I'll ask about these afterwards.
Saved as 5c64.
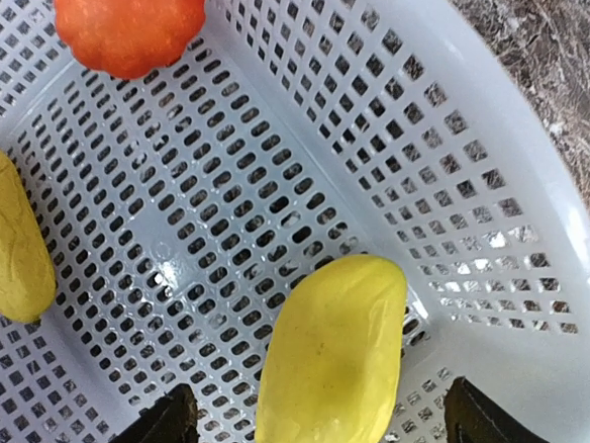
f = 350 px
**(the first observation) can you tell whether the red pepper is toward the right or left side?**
left

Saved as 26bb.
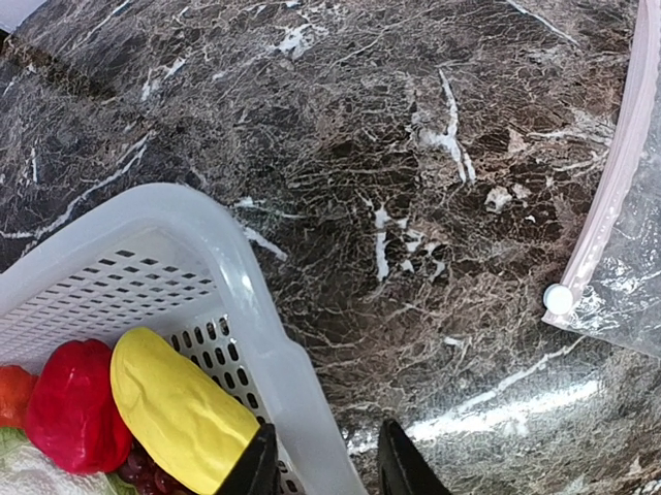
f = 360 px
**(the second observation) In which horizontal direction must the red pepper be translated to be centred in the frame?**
right

